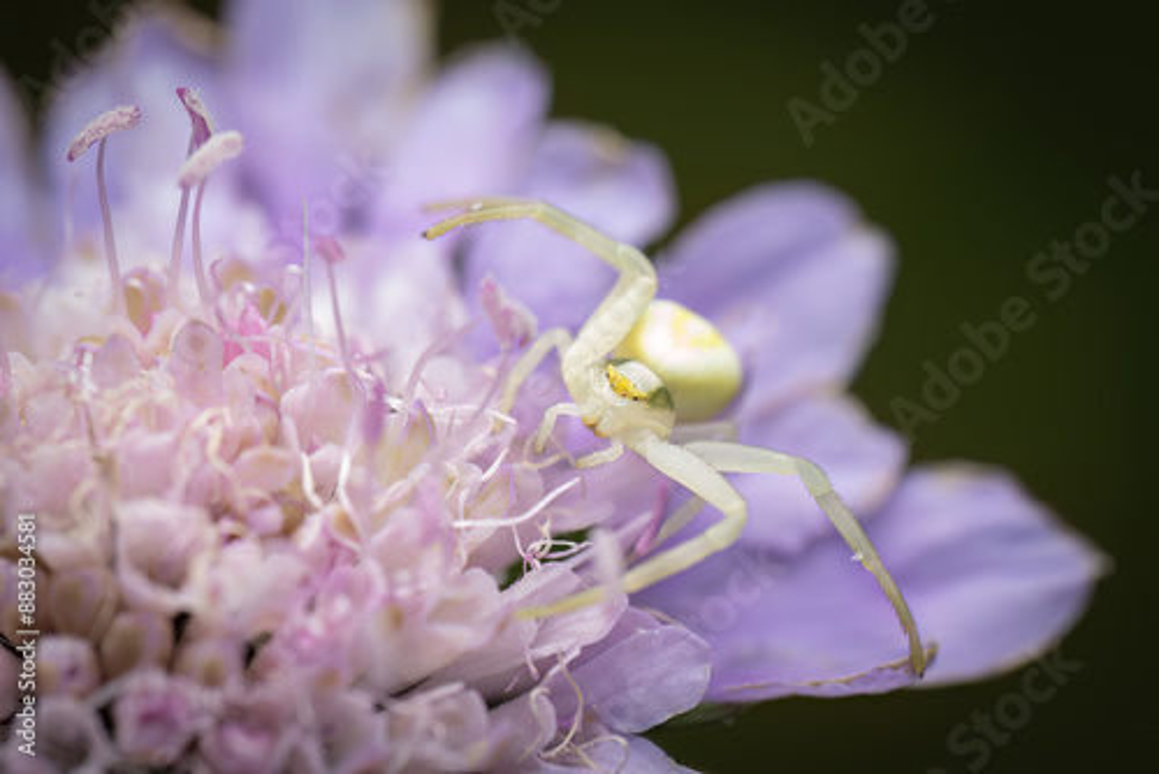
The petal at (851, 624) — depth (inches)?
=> Roughly 2.1 in.
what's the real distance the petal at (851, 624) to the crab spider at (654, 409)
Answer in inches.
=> About 0.3 in.
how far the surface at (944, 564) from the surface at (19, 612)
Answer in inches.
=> I'd say 1.0 in.
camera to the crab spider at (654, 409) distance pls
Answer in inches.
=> Close to 2.0 in.
